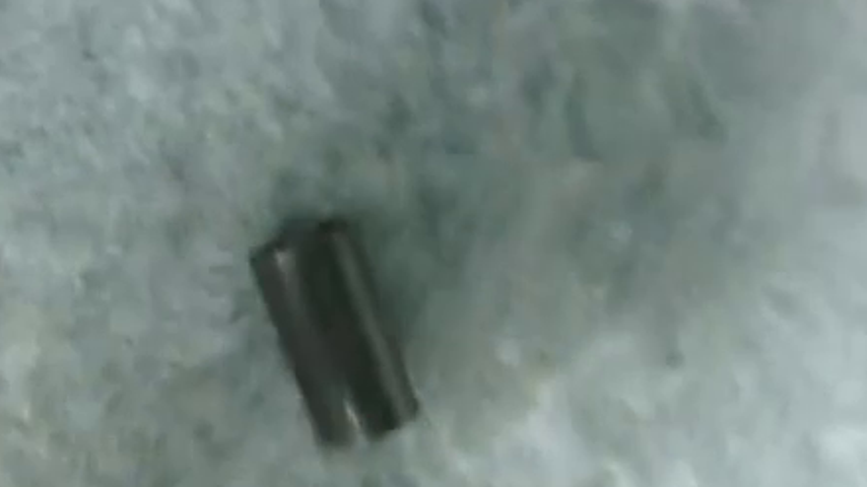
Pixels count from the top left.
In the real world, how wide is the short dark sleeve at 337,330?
Approximately 0.8 inches
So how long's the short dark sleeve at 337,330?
Approximately 1.5 inches
